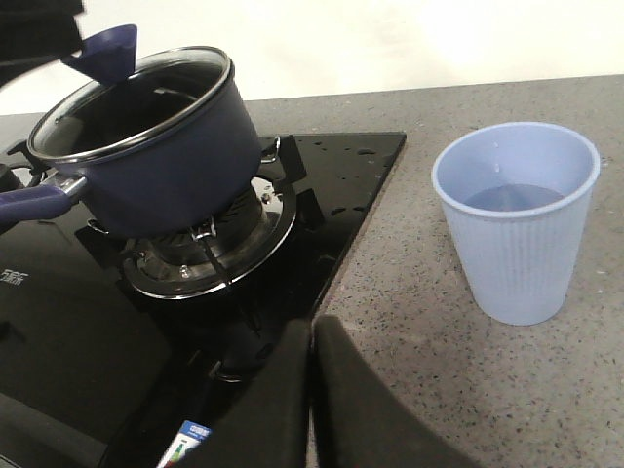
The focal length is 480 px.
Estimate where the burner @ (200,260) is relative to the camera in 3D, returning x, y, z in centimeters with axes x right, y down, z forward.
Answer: -10.1, 3.2, 41.9
